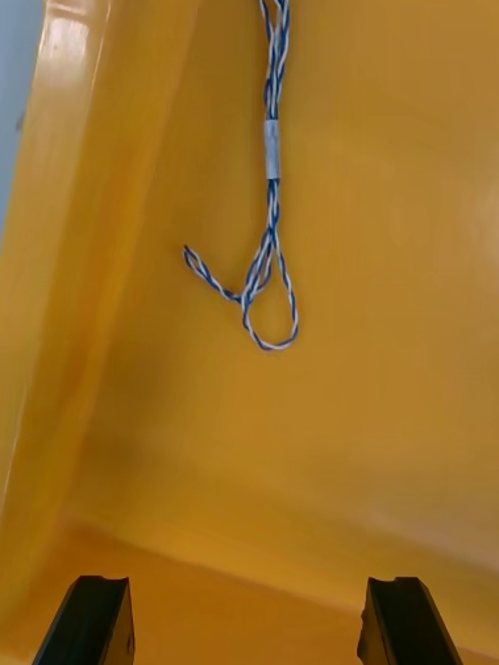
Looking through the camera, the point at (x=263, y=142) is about seven inches away.
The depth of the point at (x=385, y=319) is eight inches.
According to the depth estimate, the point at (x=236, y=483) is nine inches from the camera.
